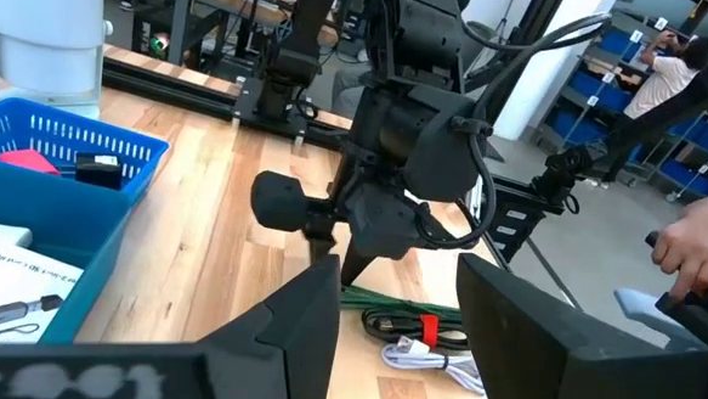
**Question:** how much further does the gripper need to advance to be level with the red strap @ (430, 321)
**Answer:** 22.9 centimetres

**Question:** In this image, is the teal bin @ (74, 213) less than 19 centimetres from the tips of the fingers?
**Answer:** No

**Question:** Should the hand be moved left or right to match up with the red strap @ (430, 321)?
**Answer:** Right

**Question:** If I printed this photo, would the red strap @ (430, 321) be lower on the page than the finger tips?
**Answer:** Yes

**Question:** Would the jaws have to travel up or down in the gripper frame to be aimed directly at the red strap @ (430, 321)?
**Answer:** Down

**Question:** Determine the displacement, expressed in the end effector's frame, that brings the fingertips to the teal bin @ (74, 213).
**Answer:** Left 25.3 centimetres, down 6.2 centimetres, forward 20.3 centimetres

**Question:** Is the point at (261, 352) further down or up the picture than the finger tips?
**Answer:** Down

